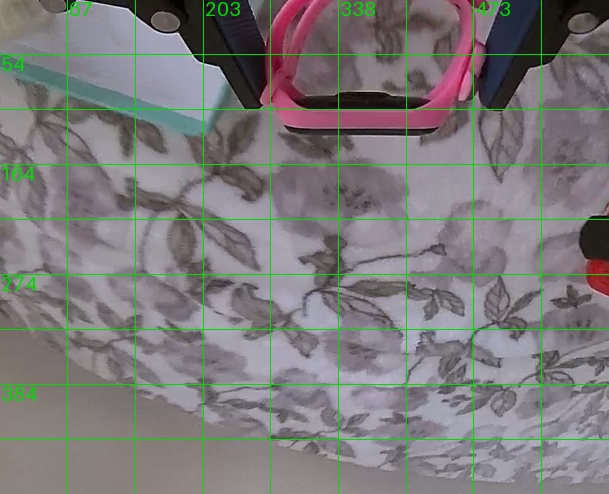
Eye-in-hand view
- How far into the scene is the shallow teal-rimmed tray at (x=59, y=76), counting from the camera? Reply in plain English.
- Around 16.8 cm.
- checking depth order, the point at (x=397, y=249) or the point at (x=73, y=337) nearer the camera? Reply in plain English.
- The closer one is the point at (x=397, y=249).
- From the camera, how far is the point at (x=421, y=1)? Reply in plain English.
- 15.2 cm from the camera.
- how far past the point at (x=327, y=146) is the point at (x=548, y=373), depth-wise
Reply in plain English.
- The point at (x=548, y=373) is farther by 10.0 cm.
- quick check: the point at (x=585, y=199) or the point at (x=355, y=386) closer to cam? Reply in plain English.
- The nearer one is the point at (x=585, y=199).
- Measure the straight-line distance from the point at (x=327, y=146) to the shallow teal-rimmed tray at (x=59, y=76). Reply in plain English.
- It comes to 14.7 cm.
